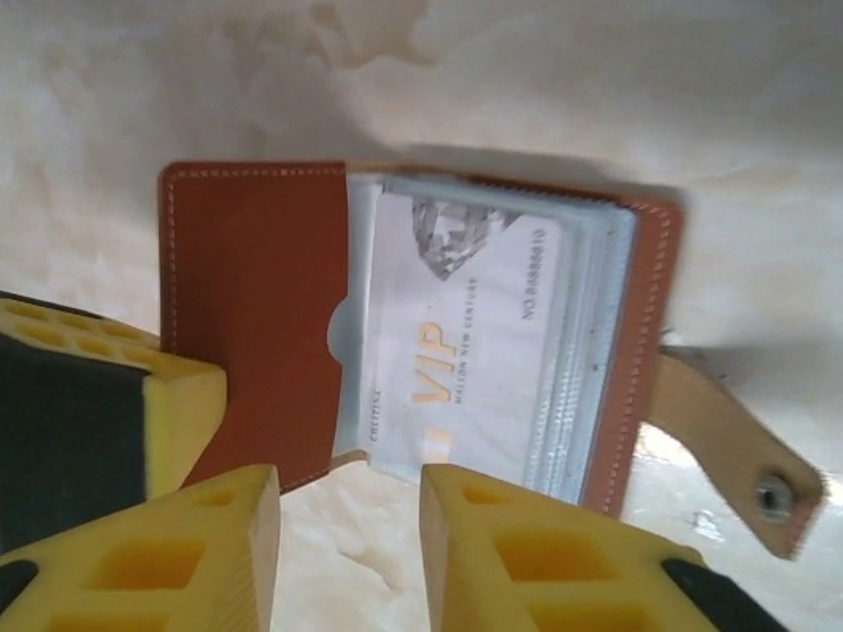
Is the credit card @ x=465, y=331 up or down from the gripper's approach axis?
The gripper should go down.
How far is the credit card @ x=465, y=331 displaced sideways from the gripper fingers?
My estimate is 1.4 in right.
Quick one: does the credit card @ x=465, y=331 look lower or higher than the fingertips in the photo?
The credit card @ x=465, y=331 is higher in the photo.
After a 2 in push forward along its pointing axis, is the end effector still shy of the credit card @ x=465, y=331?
yes
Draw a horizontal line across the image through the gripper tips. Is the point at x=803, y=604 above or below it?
The point at x=803, y=604 appears below the gripper tips in the image.
